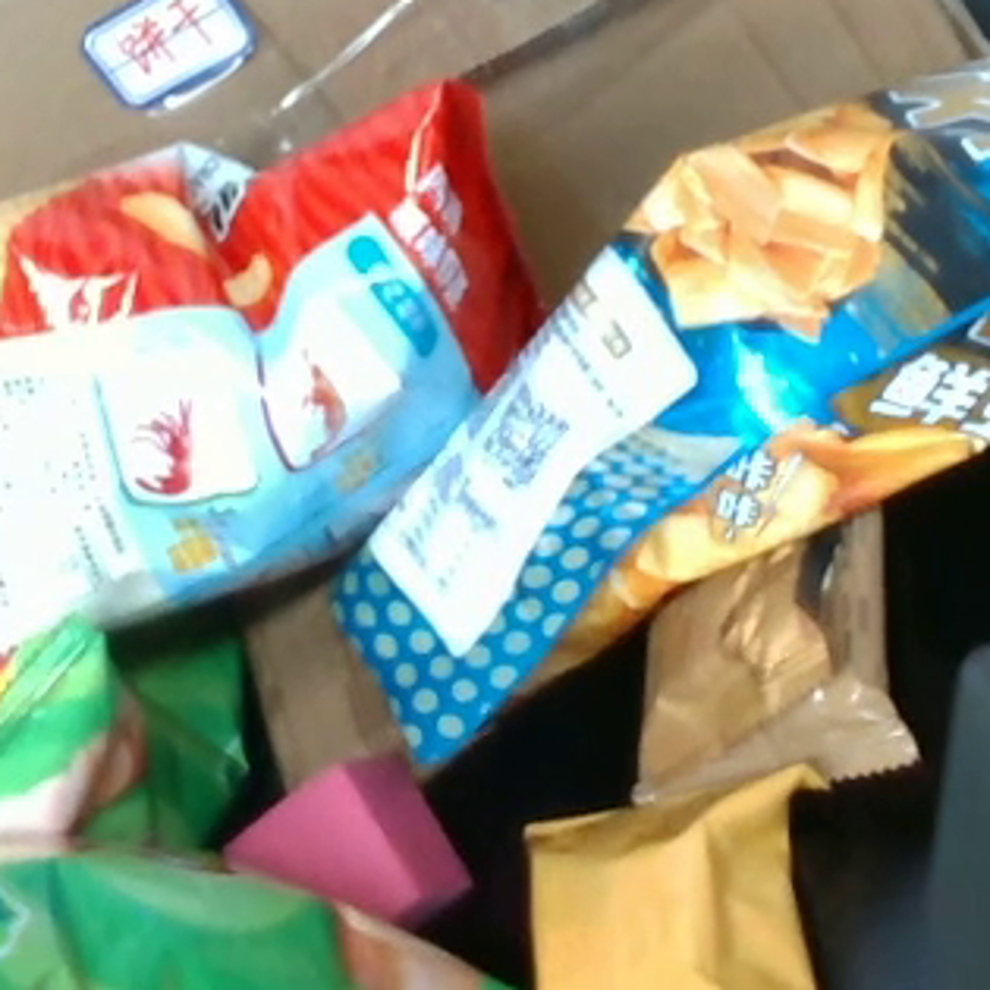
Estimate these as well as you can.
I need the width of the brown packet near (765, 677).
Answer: 1.9 inches
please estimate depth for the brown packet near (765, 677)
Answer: 15.1 inches
